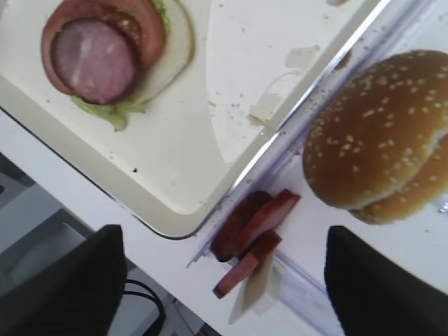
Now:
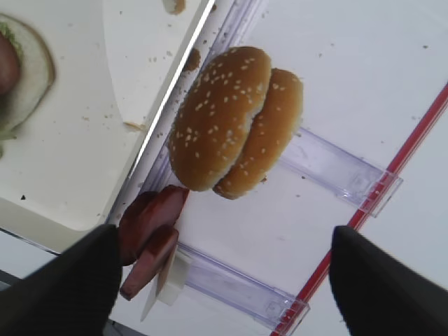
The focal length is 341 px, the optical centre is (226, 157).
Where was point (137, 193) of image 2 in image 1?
[245, 189]
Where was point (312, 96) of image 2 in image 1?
out of view
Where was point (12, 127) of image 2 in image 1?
[142, 101]
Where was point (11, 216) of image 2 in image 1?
[123, 185]
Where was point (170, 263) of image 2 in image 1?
[267, 272]
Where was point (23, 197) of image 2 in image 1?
[135, 170]
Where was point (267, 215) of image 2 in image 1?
[385, 247]
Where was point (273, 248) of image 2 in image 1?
hidden
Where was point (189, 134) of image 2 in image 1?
[348, 143]
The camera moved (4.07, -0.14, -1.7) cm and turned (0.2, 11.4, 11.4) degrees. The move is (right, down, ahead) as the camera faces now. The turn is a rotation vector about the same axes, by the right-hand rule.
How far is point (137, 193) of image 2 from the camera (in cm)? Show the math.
In image 1: (245, 189)
Lens distortion: small
Without the rotation = (245, 189) rotated by (-0.2, -11.4, -11.4) degrees = (183, 193)
Disparity in x = 183 - 137 = 46 px
Pixels from centre = 183 - 226 = -43 px
Depth = (focal length * move right - pixels from centre * move ahead) / disparity = (341 * 4.07 - (-43) * (-1.7)) / 46 = (1387.87 - 73.1) / 46 = 1314.77 / 46 = 28.6 cm
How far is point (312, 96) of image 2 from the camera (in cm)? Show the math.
In image 1: out of view, so can't triangulate
Depth: about 26.2 cm
